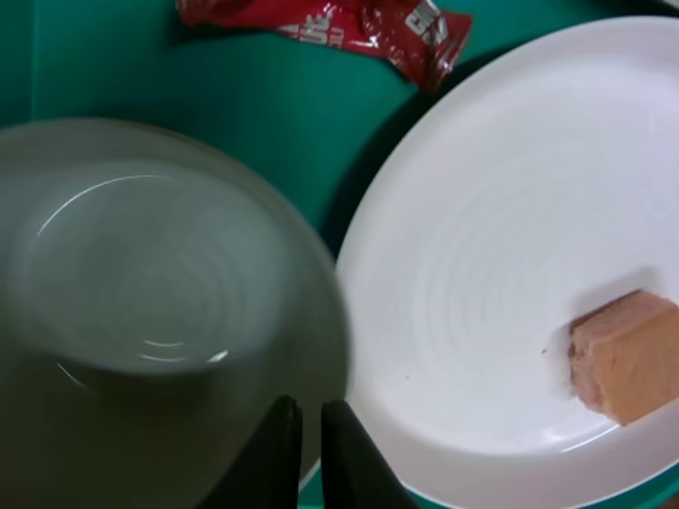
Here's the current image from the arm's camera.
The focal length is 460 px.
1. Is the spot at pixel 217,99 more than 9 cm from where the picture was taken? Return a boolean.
True
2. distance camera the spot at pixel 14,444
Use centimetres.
12.2
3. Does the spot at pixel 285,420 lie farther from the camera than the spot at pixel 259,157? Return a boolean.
False
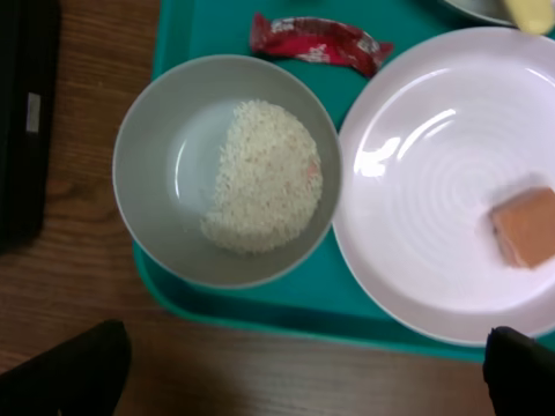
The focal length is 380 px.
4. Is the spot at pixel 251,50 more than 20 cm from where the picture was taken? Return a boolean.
True
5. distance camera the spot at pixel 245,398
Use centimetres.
25.4
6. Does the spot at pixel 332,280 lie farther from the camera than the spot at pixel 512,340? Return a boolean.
True
